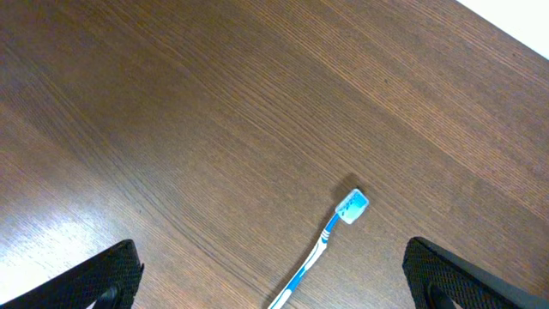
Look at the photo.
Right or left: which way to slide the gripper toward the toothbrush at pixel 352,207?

right

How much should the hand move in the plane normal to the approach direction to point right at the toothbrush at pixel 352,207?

right 8.7 cm / down 12.0 cm

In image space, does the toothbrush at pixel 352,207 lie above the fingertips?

yes

